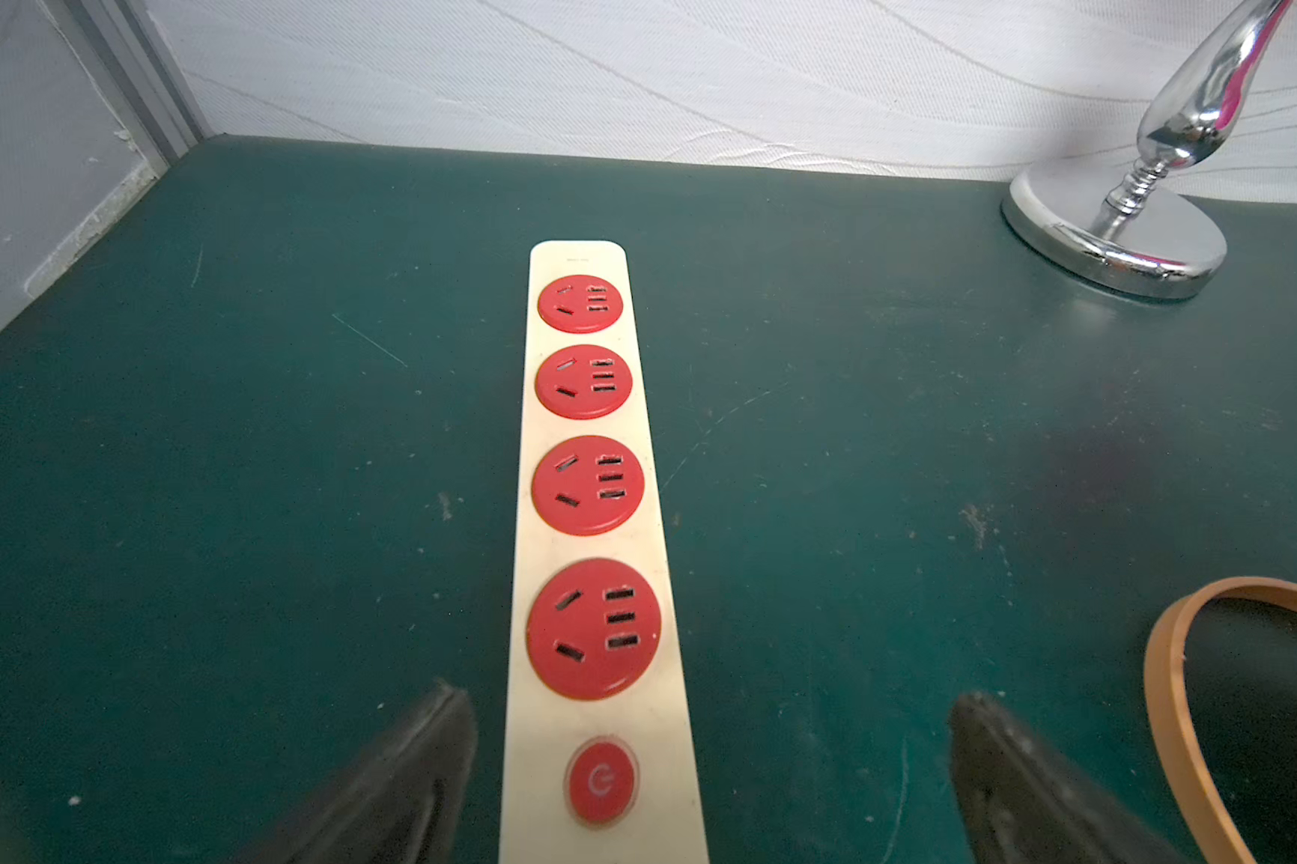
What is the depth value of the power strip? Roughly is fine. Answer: 4 in.
